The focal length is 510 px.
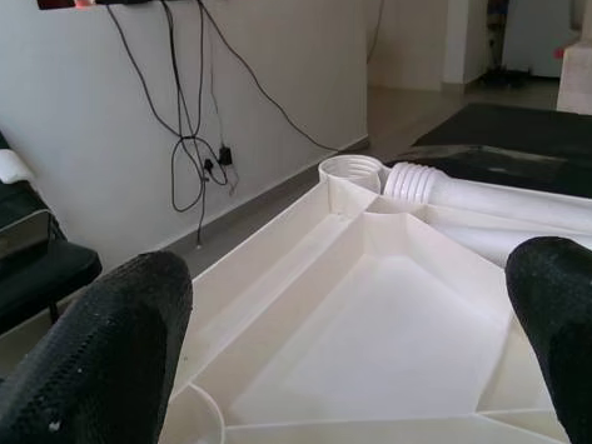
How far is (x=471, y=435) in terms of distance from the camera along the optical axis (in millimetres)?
178

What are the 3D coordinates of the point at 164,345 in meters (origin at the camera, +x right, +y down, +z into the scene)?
(-0.021, 0.020, 0.081)

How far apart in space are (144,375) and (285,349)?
17.4 cm

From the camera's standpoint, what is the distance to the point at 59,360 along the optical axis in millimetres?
64

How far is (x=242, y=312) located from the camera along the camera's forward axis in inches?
10.64

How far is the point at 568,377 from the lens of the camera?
79mm

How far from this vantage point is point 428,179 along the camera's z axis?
343 millimetres

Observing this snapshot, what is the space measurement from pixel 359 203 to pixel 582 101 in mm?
987

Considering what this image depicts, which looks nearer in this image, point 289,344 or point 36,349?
point 36,349

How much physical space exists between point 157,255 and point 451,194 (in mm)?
265

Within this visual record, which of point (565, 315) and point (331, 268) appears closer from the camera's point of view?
point (565, 315)

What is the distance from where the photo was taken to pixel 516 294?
0.095 meters

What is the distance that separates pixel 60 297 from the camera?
0.999m

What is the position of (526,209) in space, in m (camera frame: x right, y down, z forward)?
(0.138, -0.008, 0.299)

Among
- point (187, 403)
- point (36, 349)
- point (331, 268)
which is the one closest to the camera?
point (36, 349)

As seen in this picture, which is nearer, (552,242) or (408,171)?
(552,242)

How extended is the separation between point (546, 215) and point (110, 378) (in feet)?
0.921

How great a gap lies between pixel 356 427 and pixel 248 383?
6.4 cm

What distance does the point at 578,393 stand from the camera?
0.252ft

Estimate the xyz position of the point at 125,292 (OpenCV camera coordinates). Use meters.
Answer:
(-0.025, 0.010, 0.076)

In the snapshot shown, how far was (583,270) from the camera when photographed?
0.256 feet

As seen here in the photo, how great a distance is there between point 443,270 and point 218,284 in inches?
4.85

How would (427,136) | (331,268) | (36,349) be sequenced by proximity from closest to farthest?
(36,349) → (331,268) → (427,136)
